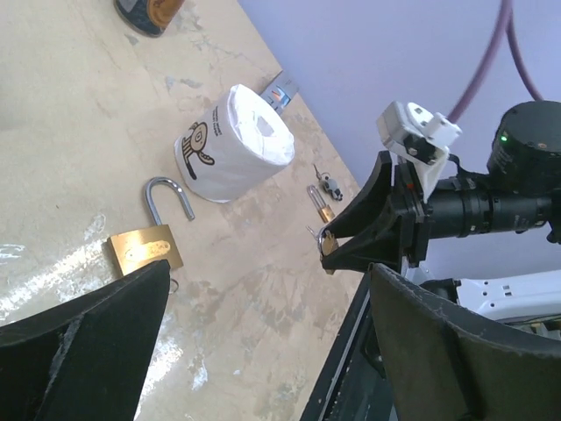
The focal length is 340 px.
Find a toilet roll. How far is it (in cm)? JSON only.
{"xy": [238, 145], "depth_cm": 37.2}
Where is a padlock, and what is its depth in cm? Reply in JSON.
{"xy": [138, 247], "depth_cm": 34.2}
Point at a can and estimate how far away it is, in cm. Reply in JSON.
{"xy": [149, 17], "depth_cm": 45.6}
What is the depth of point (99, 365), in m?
0.092
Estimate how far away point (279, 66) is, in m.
0.734
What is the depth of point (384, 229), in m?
0.302
